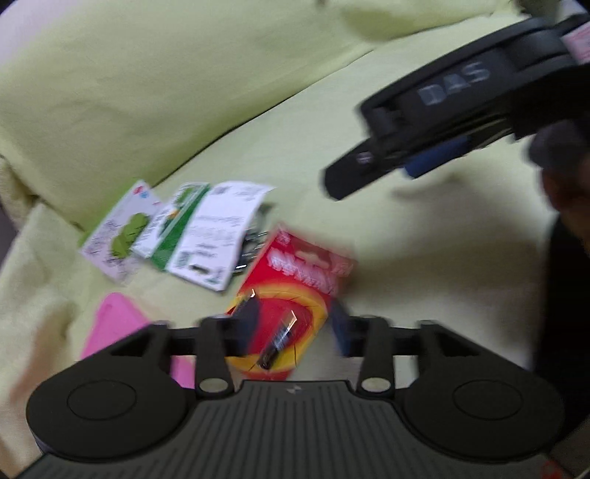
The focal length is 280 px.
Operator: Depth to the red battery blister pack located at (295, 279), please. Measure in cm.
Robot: 15.2 centimeters
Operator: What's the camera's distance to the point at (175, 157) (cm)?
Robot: 45.3 centimeters
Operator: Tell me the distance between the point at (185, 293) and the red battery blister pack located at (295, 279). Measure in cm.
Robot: 14.5 centimeters
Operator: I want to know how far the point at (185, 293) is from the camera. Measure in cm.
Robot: 24.6 centimeters
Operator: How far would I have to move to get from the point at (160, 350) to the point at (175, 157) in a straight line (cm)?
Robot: 45.8 centimeters
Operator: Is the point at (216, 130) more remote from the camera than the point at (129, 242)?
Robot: yes
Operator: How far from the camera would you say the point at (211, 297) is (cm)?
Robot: 23.0 centimeters
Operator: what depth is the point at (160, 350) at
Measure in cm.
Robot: 7.4 centimeters
